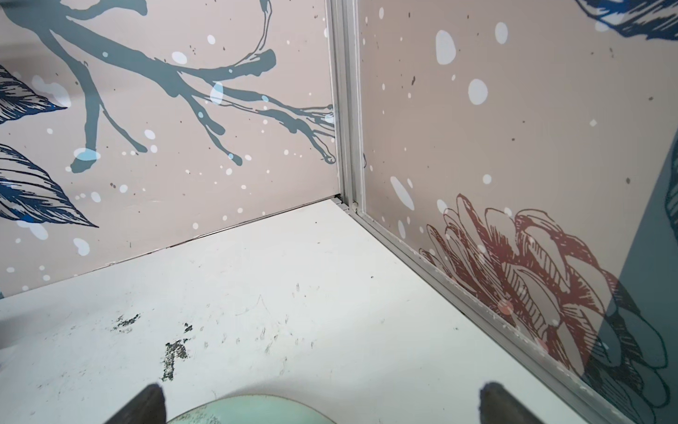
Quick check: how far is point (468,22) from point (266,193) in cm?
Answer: 39.3 cm.
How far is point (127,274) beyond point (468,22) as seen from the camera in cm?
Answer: 12.2 cm.
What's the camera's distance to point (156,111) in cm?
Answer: 45.5 cm.
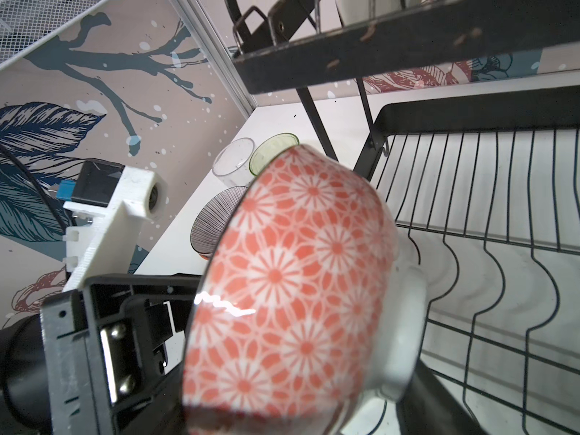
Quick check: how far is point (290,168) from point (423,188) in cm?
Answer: 27.6 cm.
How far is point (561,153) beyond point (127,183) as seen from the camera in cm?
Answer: 7.1 cm.
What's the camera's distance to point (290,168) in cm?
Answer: 7.7 cm.
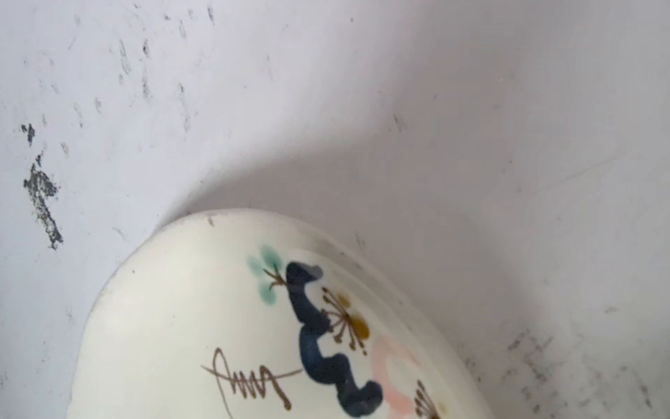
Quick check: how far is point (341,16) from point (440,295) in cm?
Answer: 8.7 cm.
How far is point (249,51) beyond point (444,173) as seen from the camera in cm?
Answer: 5.3 cm.
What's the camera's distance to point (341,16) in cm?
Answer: 15.7 cm.
